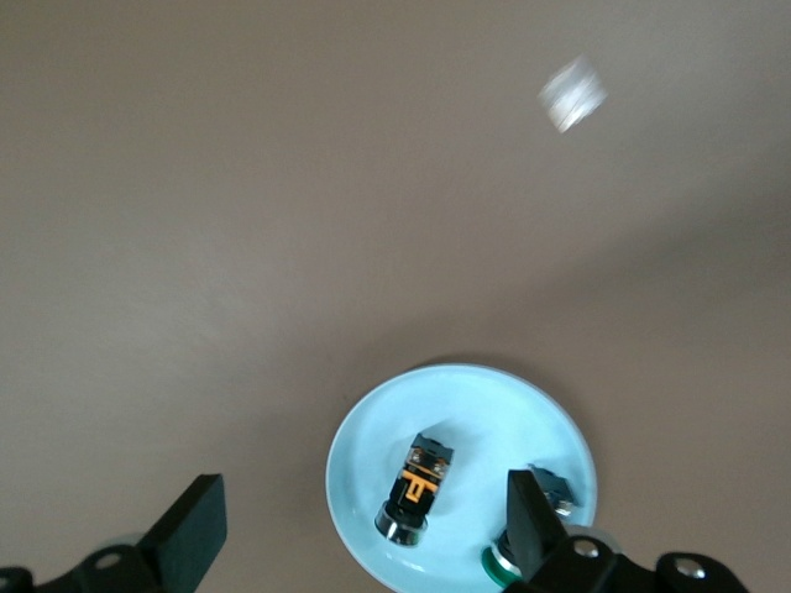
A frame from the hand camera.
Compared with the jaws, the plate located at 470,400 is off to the right.
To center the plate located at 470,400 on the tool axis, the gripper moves 61 millimeters to the right and 24 millimeters down.
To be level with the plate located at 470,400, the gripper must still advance 178 millimeters.
